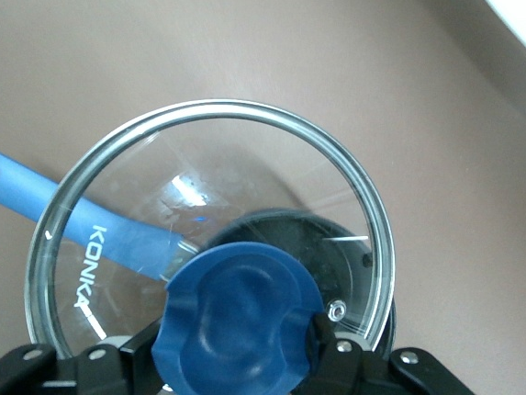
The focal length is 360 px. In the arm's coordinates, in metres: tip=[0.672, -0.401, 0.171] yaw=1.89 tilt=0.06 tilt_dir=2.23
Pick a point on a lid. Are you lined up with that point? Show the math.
Lid: at (262, 187)
Spot straight below the gripper: (247, 313)
Offset right in the picture ≈ 0.013 m
Offset up in the picture ≈ 0.042 m
Picture right, in the arm's axes = (cos(yaw), sin(yaw)) = (cos(1.89), sin(1.89)) = (-0.314, 0.949)
Picture up, in the arm's axes = (-sin(yaw), cos(yaw)) = (-0.949, -0.314)
Move = offset right × picture right + offset up × picture up = 0.013 × (-0.314, 0.949) + 0.042 × (-0.949, -0.314) = (-0.044, -0.001) m
New position = tip + move = (0.672, -0.401) + (-0.044, -0.001) = (0.628, -0.402) m
Length of the move = √((-0.044)² + (-0.001)²) = 0.044 m
Lined up (within 0.02 m)? 0.044 ≥ 0.02, so no
